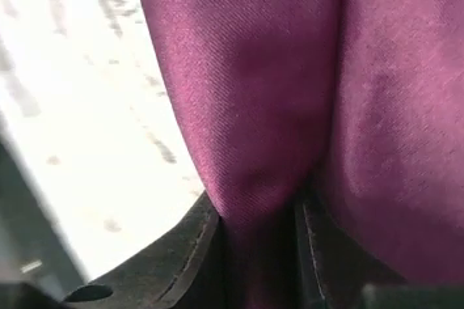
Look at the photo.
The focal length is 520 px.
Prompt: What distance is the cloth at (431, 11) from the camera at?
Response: Its depth is about 10.5 centimeters.

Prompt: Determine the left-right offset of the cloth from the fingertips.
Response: I'd say 3.6 centimeters right.

